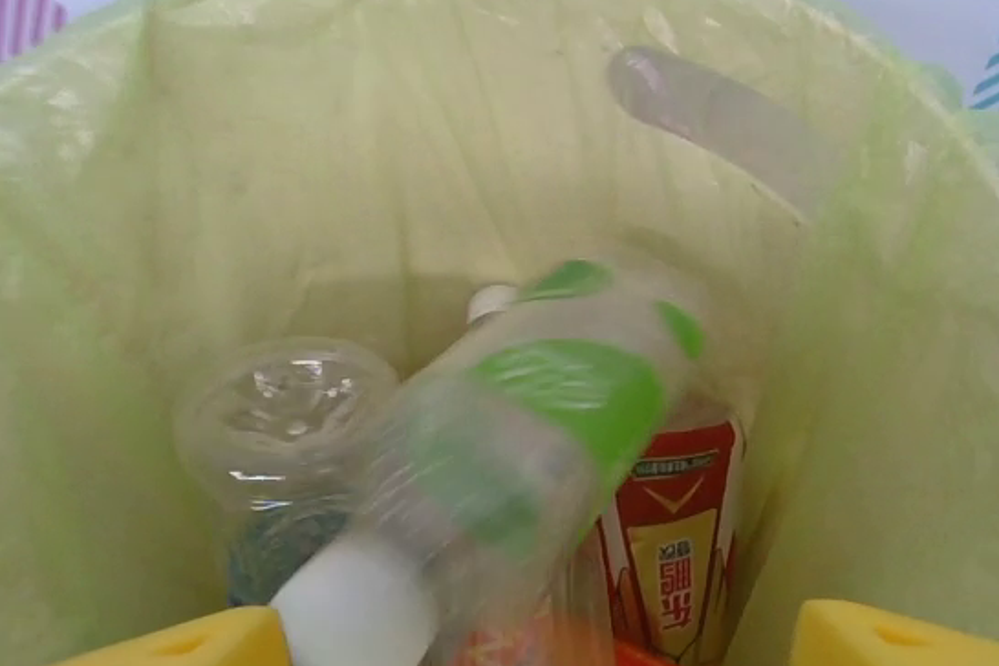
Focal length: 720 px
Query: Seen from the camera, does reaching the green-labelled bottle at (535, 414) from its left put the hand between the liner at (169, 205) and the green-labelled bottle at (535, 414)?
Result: yes
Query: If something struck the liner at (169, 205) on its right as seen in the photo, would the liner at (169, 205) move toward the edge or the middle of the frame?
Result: the edge
